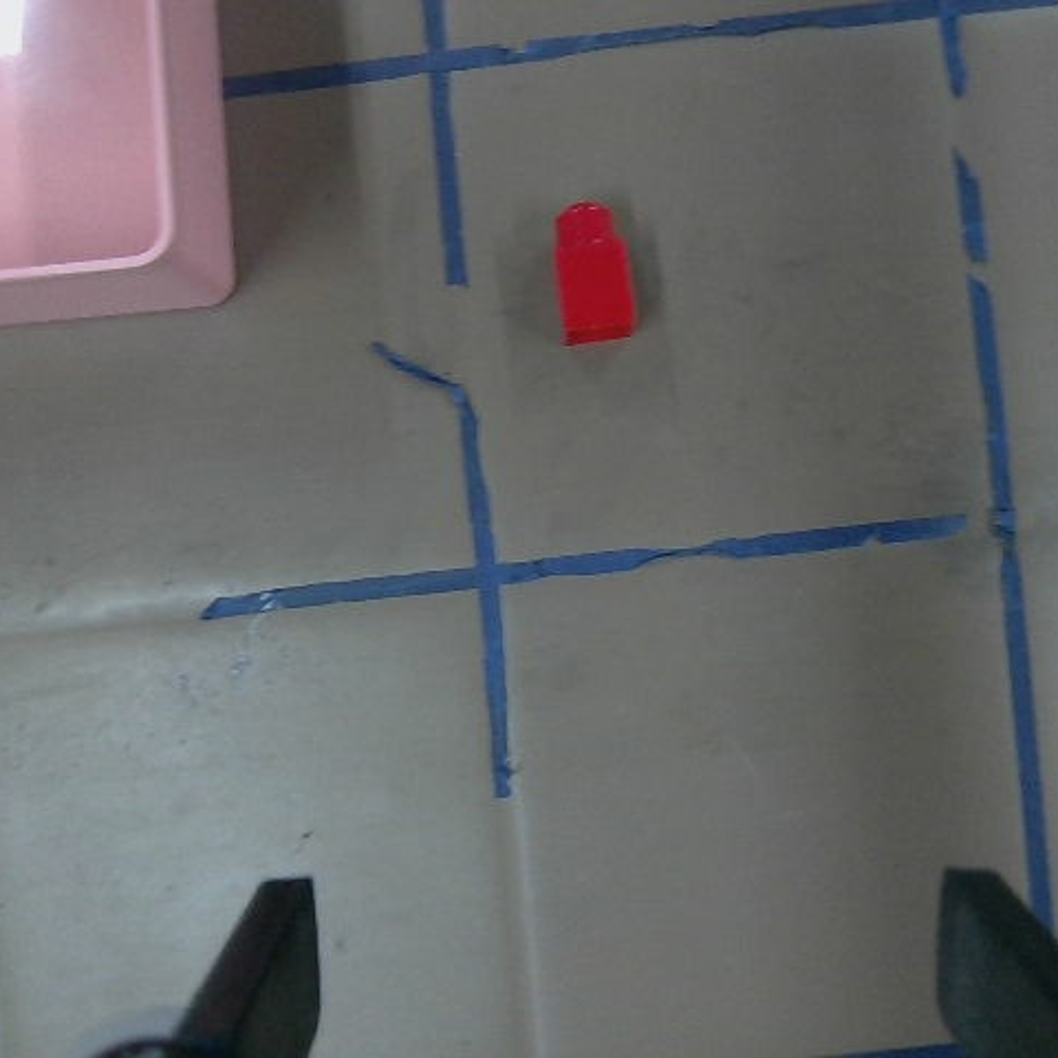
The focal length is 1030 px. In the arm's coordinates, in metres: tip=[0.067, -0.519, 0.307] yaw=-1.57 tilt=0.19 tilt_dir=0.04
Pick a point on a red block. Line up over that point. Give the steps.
Red block: pixel (594, 263)
Spot straight below the gripper: (582, 708)
Gap right in the picture ≈ 0.009 m
Gap up in the picture ≈ 0.194 m
Picture right, in the arm's axes = (cos(yaw), sin(yaw)) = (cos(-1.57), sin(-1.57)) = (0.001, -1.000)
Picture up, in the arm's axes = (-sin(yaw), cos(yaw)) = (1.000, 0.001)
Move = gap right × picture right + gap up × picture up = 0.009 × (0.001, -1.000) + 0.194 × (1.000, 0.001) = (0.194, -0.009) m
New position = tip + move = (0.067, -0.519) + (0.194, -0.009) = (0.261, -0.528) m
Length of the move = √(0.194² + (-0.009)²) = 0.194 m
Lined up before moving (within 0.02 m)? 0.194 ≥ 0.02, so no
